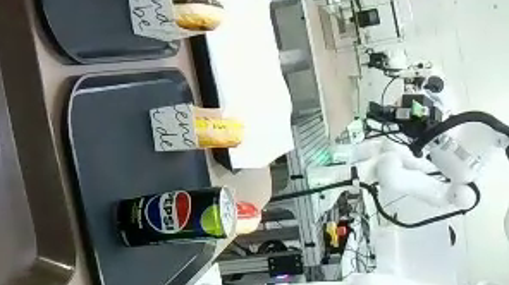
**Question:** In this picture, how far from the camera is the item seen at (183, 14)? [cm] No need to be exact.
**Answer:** 73 centimeters, roughly.

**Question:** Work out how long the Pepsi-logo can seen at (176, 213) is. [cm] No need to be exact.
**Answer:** 12 centimeters or so.

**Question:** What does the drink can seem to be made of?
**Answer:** Thin metal, likely aluminium

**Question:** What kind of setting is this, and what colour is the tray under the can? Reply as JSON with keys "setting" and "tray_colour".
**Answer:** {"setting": "robotics lab or workshop", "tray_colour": "dark grey"}

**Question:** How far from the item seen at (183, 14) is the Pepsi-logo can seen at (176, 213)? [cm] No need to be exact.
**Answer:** roughly 27 centimeters

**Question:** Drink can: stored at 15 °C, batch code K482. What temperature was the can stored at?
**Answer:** 15 °C

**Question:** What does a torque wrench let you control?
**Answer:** How tightly a fastener is turned

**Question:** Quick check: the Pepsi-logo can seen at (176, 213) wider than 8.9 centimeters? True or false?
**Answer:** false

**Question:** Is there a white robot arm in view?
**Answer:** Yes, a white robot arm is in the background.

